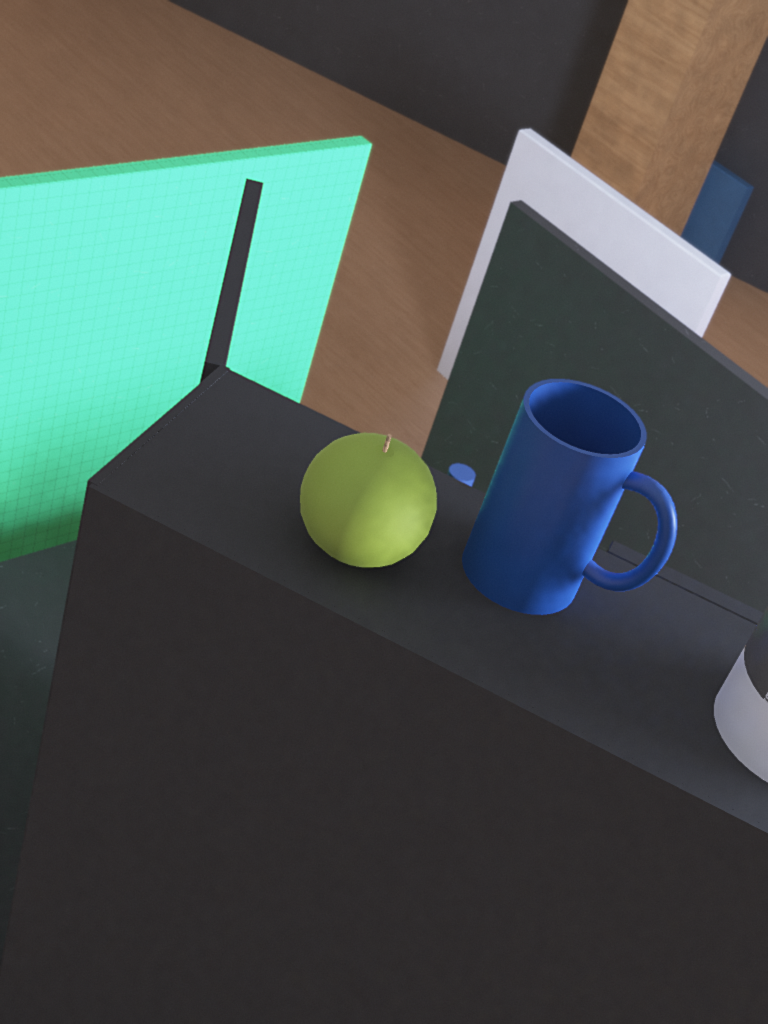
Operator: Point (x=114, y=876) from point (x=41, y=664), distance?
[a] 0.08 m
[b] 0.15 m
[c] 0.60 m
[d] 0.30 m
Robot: c
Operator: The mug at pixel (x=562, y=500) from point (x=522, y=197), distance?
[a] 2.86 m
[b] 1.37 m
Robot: a
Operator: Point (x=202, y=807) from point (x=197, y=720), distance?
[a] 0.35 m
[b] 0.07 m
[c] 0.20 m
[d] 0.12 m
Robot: b
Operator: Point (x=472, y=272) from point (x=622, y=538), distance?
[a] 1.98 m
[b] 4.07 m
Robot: a
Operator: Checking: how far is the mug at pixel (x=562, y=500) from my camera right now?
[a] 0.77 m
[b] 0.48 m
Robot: a
